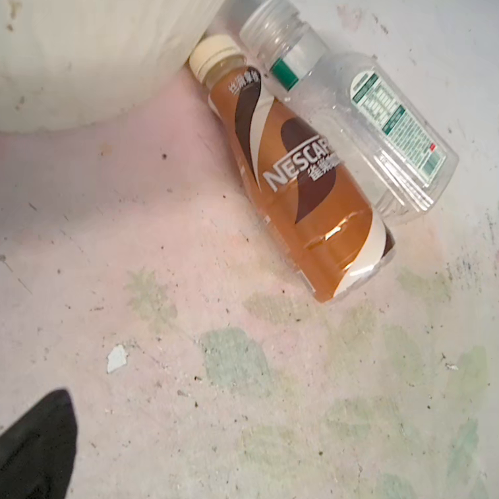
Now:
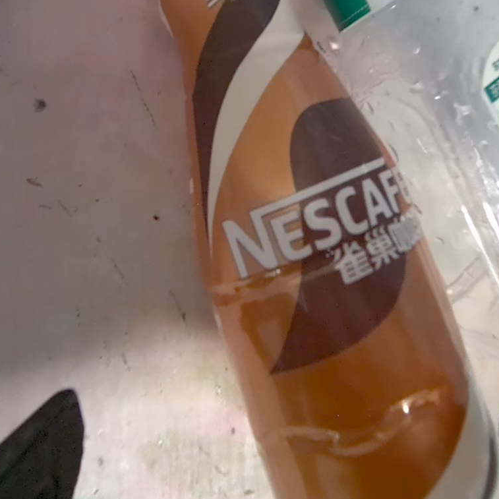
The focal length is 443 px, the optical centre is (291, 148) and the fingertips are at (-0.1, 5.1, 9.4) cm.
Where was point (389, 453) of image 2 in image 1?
[346, 233]
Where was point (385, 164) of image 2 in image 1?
[319, 137]
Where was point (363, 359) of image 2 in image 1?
[326, 202]
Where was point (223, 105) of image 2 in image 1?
[251, 130]
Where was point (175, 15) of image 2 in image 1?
[219, 102]
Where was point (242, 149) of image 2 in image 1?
[262, 145]
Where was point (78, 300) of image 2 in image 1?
[200, 239]
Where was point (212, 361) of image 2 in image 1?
[265, 260]
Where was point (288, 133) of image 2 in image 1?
[278, 133]
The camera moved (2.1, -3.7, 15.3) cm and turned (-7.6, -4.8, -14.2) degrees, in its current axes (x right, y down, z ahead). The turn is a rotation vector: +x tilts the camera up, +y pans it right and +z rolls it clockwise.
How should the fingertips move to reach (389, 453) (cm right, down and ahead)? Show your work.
Same point in image 1: (346, 233)
Lens distortion: small
With the camera's turn undone = (346, 233) rotated by (7.6, 4.8, 14.2) degrees = (367, 190)
Disparity in y = 190 - 453 = -263 px
Pixels from centre = 190 - 148 = 42 px
Depth = (focal length · move down - pixels from centre · move ahead) / disparity = (443 · (-3.7) - 42 · 15.3) / (-263) = (-1639.1 - 642.6) / (-263) = -2281.7 / (-263) = 8.7 cm
Right of the camera ≈ 1.9 cm
Down from the camera ≈ 5.5 cm
From the fingertips = (right, down, depth) - fingertips = (1.9, 5.5, 8.7) - (-0.1, 5.1, 9.4) = (2.0, 0.4, -0.7) cm
Between the fingers? maybe
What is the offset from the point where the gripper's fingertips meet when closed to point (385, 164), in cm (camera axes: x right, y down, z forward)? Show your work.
Same point in image 1: (319, 137)
Lens distortion: small
With the camera's turn undone = (319, 137) rotated by (7.6, 4.8, 14.2) degrees = (366, 90)
Disparity in y = 90 - 164 = -74 px
Pixels from centre = 90 - 148 = -58 px
Depth = (focal length · move down - pixels from centre · move ahead) / disparity = (443 · (-3.7) - (-58) · 15.3) / (-74) = (-1639.1 - (-887.4)) / (-74) = -751.7 / (-74) = 10.2 cm
Right of the camera = (x - centre x) · depth / focal length = (385 - 291) · 10.2 / 443 = 2.2 cm
Down from the camera = (y - centre y) · depth / focal length = (164 - 148) · 10.2 / 443 = 0.4 cm
From the fingertips = (right, down, depth) - fingertips = (2.2, 0.4, 10.2) - (-0.1, 5.1, 9.4) = (2.3, -4.7, 0.8) cm
Between the fingers? no
